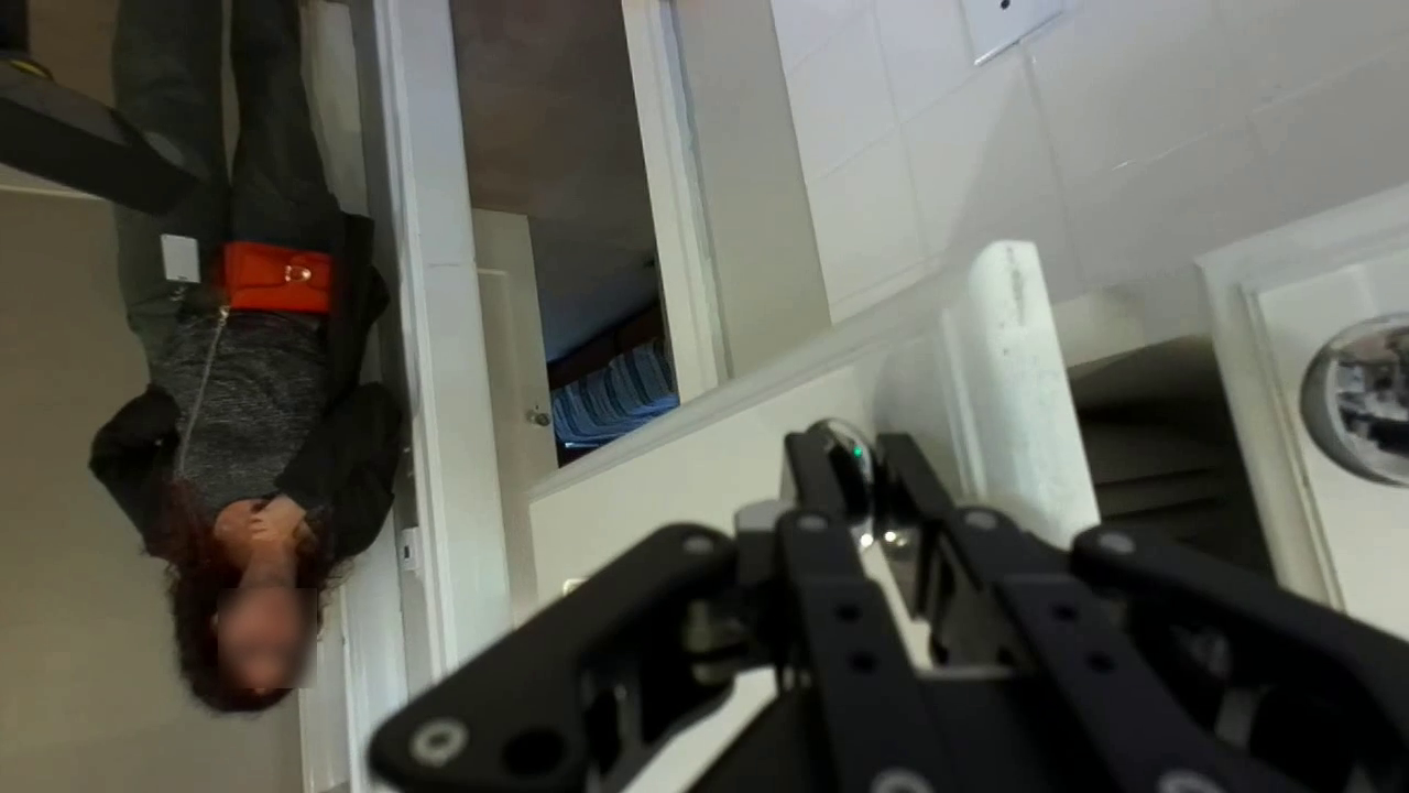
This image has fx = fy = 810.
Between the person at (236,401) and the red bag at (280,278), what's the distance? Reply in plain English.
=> I'd say 0.24 m.
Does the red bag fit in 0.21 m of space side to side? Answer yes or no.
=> Yes
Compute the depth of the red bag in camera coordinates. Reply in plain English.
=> 1.53 m or so.
